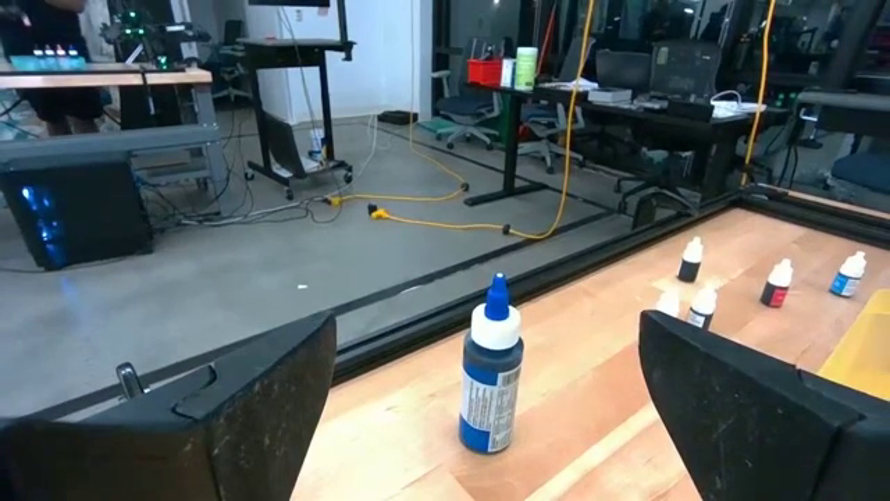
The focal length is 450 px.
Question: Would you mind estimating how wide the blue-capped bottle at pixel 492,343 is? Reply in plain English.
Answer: Side to side, the width of the blue-capped bottle at pixel 492,343 is about 1.3 inches.

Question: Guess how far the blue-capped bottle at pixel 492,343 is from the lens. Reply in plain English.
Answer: The depth of the blue-capped bottle at pixel 492,343 is 9.6 inches.

